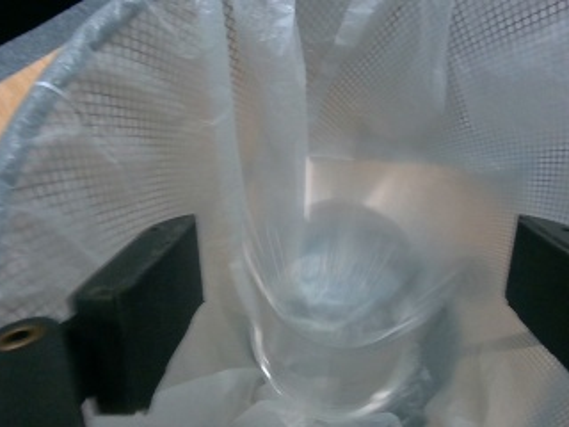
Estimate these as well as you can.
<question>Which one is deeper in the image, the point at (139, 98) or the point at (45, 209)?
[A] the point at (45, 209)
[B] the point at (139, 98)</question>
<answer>[B]</answer>
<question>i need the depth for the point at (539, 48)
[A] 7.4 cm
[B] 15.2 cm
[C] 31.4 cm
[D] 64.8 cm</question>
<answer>[B]</answer>
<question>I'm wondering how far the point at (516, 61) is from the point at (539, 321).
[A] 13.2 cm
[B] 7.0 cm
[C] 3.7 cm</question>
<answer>[A]</answer>
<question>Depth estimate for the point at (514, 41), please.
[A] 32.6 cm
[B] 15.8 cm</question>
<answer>[B]</answer>
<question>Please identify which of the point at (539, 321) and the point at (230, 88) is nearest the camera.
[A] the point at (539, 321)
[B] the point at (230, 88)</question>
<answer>[A]</answer>
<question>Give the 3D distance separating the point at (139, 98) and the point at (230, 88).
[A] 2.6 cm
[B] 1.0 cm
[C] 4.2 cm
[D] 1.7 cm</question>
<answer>[C]</answer>
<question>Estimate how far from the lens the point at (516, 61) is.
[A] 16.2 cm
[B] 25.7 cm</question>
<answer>[A]</answer>
